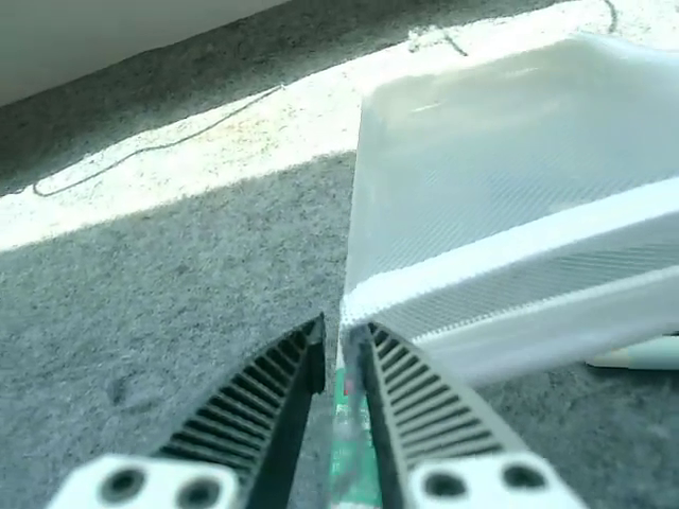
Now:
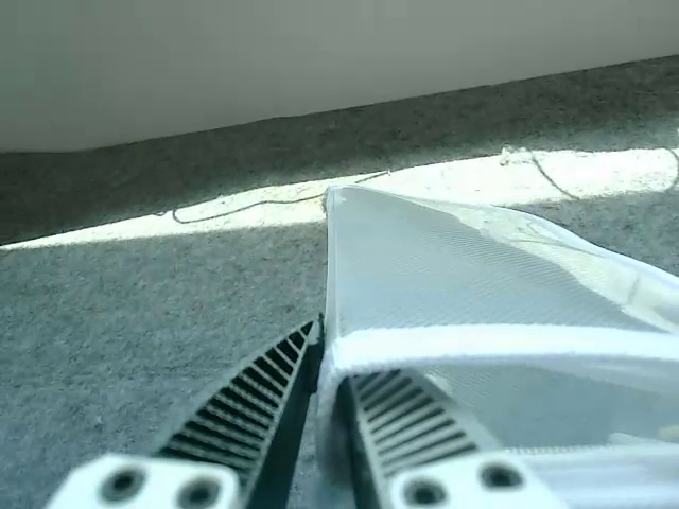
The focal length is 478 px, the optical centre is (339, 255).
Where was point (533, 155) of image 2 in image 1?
[445, 33]
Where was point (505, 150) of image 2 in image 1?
[412, 33]
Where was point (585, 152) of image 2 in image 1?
[503, 17]
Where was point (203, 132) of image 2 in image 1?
[62, 86]
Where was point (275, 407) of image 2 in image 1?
on the gripper
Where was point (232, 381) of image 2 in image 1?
on the gripper
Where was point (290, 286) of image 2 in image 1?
[179, 244]
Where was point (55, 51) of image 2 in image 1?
out of view
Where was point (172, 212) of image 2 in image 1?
[32, 186]
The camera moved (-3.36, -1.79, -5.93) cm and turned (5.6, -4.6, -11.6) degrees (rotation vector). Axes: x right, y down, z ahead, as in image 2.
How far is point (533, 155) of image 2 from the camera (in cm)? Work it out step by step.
Same point in image 1: (445, 33)
Lens distortion: small
With the camera's turn undone = (445, 33) rotated by (-5.6, 4.6, 11.6) degrees = (519, 111)
Parallax in y = 111 - 155 = -44 px
Pixels from centre = 111 - 255 = -144 px
Depth = (focal length · move down - pixels from centre · move ahead) / parallax = (478 · (-1.79) - (-144) · (-5.93)) / (-44) = (-855.62 - 853.92) / (-44) = -1709.54 / (-44) = 38.9 cm
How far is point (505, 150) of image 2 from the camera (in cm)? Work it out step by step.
Same point in image 1: (412, 33)
Lens distortion: small
With the camera's turn undone = (412, 33) rotated by (-5.6, 4.6, 11.6) degrees = (486, 106)
Parallax in y = 106 - 150 = -44 px
Pixels from centre = 106 - 255 = -149 px
Depth = (focal length · move down - pixels from centre · move ahead) / parallax = (478 · (-1.79) - (-149) · (-5.93)) / (-44) = (-855.62 - 883.57) / (-44) = -1739.19 / (-44) = 39.5 cm
